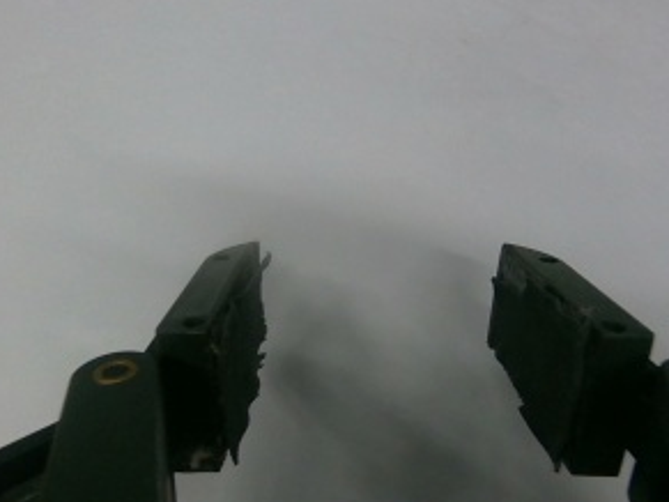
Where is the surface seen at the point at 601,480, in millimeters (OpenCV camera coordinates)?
(56, 48, 103)

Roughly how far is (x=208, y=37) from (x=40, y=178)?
0.07 metres

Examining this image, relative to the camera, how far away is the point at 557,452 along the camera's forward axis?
0.07 metres

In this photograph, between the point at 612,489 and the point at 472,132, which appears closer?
the point at 612,489

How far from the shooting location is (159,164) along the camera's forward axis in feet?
0.47

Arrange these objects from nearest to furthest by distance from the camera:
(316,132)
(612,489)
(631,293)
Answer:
(612,489), (631,293), (316,132)

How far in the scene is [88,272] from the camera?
125 mm

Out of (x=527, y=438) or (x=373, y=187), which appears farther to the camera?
(x=373, y=187)

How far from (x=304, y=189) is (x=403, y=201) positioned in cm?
2.8

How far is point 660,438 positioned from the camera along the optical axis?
0.06m

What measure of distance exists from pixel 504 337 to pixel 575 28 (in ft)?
0.45

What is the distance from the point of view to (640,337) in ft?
0.22

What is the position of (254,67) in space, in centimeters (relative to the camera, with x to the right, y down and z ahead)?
(-2.6, -5.9, 16.2)

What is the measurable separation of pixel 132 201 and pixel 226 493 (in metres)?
0.08

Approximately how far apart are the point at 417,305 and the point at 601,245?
54mm

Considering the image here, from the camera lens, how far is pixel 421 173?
5.64 inches

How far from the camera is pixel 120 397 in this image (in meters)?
0.06

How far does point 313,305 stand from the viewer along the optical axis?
0.12 m

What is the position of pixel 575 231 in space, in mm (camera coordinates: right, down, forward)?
(65, -5, 136)

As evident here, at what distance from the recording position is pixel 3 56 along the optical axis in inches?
6.39

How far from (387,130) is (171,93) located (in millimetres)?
68

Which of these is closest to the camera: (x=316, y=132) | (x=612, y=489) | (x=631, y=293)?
(x=612, y=489)

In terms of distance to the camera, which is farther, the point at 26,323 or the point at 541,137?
the point at 541,137
